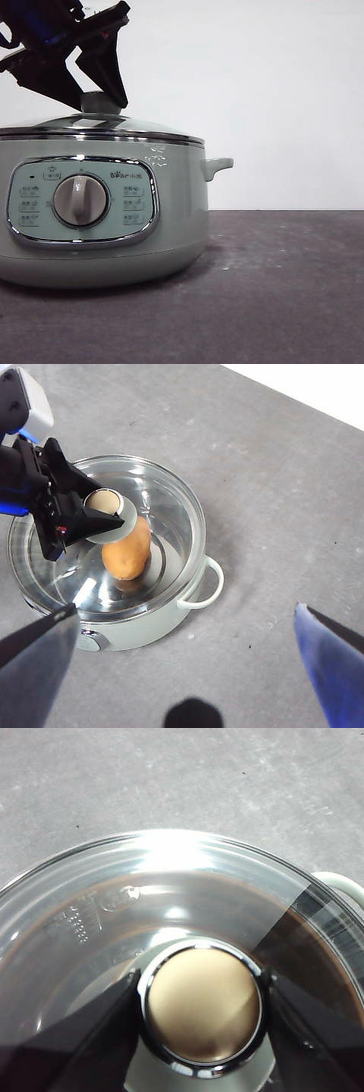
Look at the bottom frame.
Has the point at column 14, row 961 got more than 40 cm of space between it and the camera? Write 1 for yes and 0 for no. 0
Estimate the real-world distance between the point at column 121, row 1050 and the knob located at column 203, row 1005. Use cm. 2.9 cm
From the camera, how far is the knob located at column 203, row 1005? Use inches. 4.5 in
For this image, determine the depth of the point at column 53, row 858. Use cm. 20.5 cm
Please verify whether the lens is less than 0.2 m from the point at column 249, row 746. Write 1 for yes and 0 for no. 0
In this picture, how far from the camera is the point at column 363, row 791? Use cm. 45.5 cm
